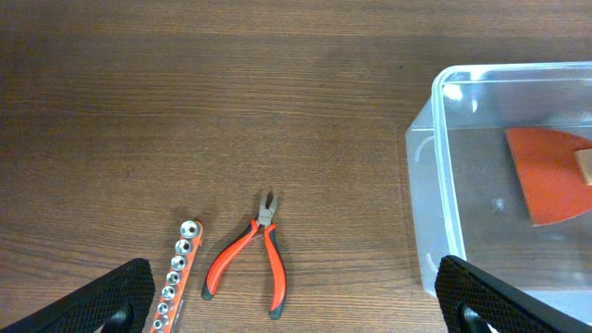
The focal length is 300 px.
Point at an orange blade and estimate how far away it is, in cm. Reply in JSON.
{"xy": [543, 147], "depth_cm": 29.4}
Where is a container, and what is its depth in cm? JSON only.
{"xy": [490, 97], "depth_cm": 25.6}
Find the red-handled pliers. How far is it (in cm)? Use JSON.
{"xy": [262, 221], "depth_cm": 28.2}
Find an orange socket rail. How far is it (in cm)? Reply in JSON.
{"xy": [188, 244], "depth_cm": 27.1}
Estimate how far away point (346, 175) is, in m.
0.304
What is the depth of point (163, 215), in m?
0.296
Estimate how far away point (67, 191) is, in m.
0.304
